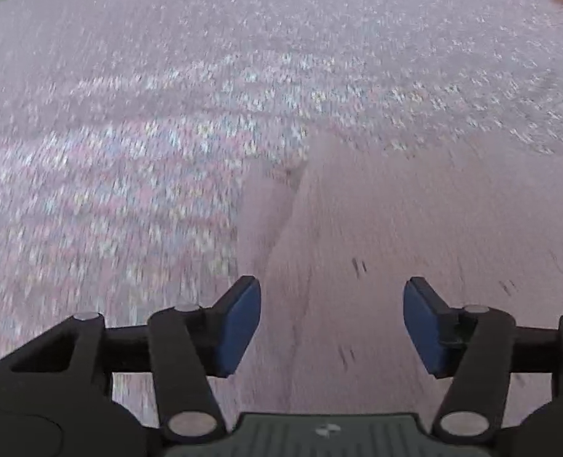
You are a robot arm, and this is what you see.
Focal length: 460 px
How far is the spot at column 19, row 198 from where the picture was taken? 29.0 cm
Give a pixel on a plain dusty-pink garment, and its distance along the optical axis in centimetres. column 515, row 237, 24.3 cm
